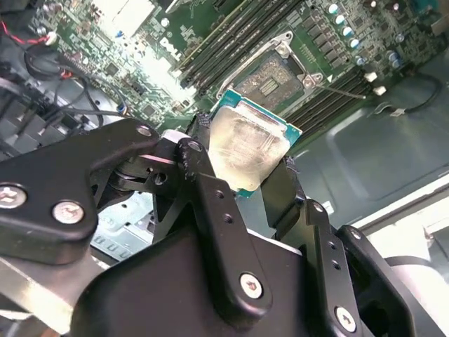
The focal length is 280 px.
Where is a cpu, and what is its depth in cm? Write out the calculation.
Position in the image: (249, 140)
Edge pixels: (212, 116), (275, 166)
Size in pixels = √((275 - 212)² + (166 - 116)²) = 80 px
True size ≈ 4.4 cm
Depth = focal length × true size / size in pixels = 280 × 4.4 / 80 = 15.4 cm
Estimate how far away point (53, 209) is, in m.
0.059
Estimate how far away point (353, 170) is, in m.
0.272
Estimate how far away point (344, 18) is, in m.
0.266
